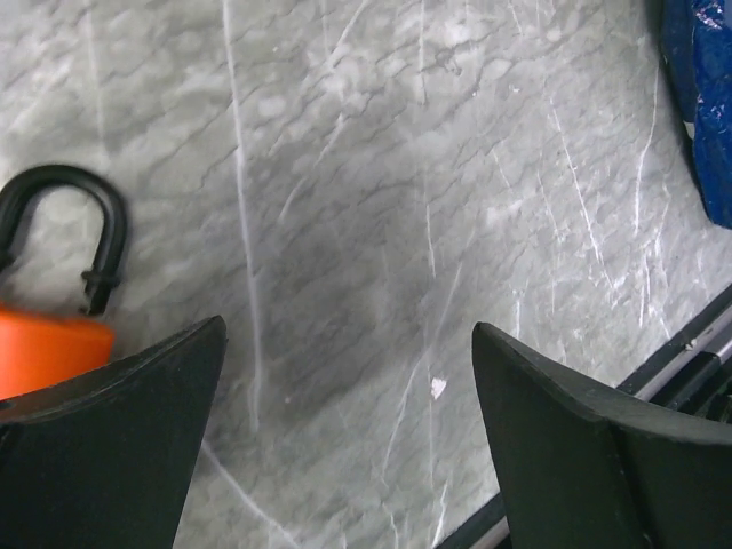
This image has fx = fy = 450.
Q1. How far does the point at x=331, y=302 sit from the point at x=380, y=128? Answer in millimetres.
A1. roughly 70 millimetres

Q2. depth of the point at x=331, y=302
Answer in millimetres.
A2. roughly 172 millimetres

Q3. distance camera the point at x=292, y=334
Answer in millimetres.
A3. roughly 166 millimetres

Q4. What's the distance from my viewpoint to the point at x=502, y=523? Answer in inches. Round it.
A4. roughly 9 inches

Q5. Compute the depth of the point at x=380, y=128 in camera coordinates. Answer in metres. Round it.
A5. roughly 0.17 metres

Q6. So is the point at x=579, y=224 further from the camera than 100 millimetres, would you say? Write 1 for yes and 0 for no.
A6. 1

